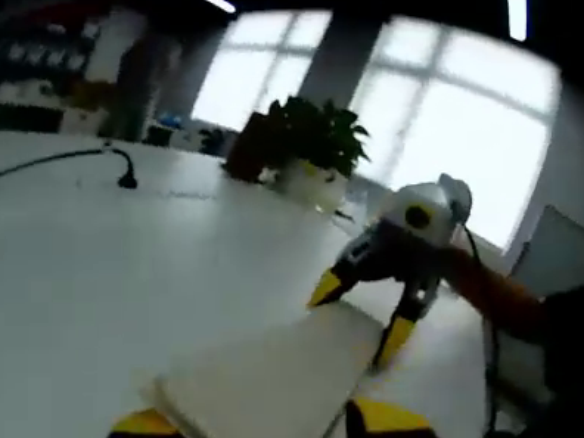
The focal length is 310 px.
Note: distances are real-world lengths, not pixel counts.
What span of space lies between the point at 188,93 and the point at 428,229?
4753 mm

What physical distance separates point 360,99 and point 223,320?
2.960m

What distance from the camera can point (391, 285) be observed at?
459 mm

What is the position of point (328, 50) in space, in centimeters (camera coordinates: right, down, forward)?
(40.9, -185.2, 300.8)

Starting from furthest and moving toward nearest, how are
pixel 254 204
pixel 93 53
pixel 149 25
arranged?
pixel 149 25
pixel 93 53
pixel 254 204

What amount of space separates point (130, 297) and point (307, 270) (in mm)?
229

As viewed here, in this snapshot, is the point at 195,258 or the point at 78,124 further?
the point at 78,124

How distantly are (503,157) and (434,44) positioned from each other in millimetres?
1239

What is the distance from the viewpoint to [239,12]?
3873 mm

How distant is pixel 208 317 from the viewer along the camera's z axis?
0.693 feet

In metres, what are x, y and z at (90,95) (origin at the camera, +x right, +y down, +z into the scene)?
(-1.776, -1.220, 2.222)

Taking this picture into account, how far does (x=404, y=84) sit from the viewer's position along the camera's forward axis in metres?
2.567

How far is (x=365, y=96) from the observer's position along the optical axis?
2.789 meters

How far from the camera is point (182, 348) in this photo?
0.170 meters

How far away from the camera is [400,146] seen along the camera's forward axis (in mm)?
2583

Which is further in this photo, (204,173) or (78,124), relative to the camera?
(78,124)

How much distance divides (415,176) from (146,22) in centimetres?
468.0

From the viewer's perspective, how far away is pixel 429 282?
11.52 inches

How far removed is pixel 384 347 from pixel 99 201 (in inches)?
14.20

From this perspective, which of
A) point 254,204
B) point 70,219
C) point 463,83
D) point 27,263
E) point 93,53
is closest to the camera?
point 27,263

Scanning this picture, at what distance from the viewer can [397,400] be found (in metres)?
0.196

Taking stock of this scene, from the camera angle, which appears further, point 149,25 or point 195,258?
point 149,25

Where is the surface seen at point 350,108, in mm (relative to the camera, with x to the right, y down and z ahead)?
(569, -1092, 2856)
